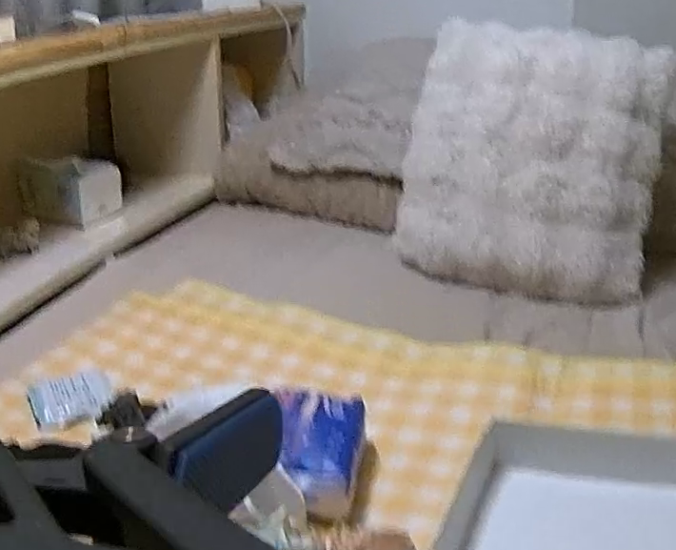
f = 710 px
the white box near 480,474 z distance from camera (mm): 571
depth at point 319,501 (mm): 547
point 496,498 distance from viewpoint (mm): 557
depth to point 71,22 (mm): 1083
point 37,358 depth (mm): 755
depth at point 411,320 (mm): 876
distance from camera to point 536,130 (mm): 897
